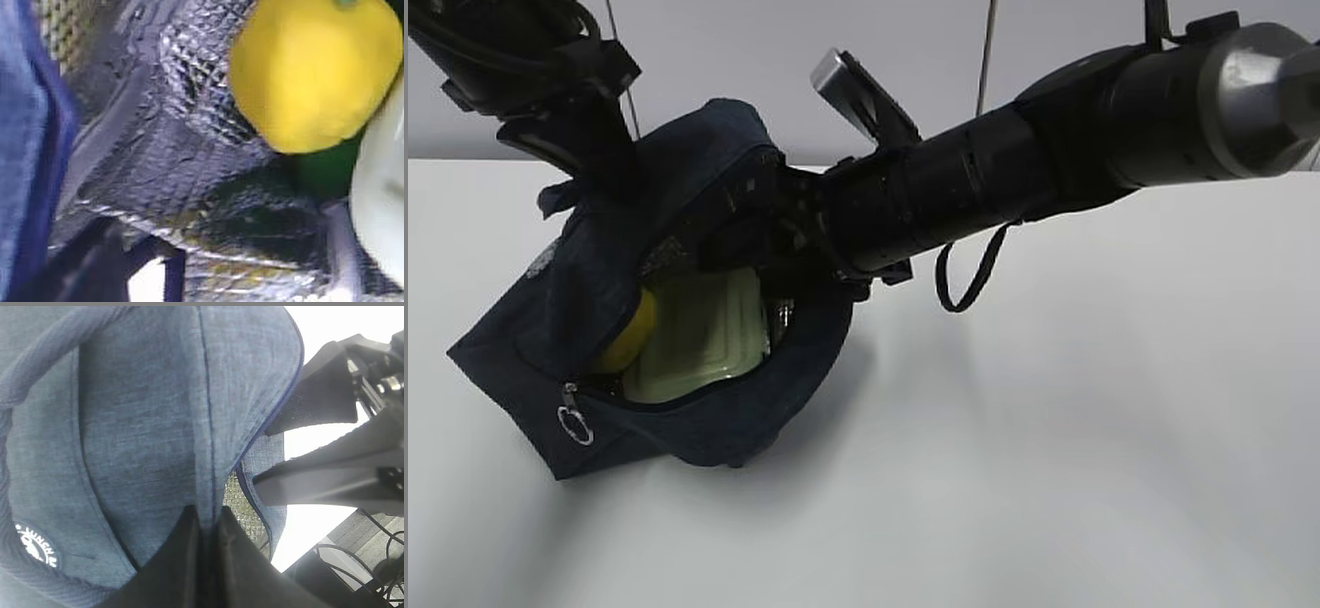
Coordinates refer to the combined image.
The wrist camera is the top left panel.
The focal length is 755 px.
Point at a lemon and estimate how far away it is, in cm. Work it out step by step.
Pixel: (313, 59)
Opposite edges: (252, 9), (375, 112)
Size in the image = sqrt((375 - 252)**2 + (112 - 9)**2) = 160 px
Actual size ~ 4.7 cm
Depth = focal length * actual size / size in the image = 755 * 4.7 / 160 = 22.2 cm
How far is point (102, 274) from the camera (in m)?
0.104
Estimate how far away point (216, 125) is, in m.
0.279
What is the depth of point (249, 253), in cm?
22.4
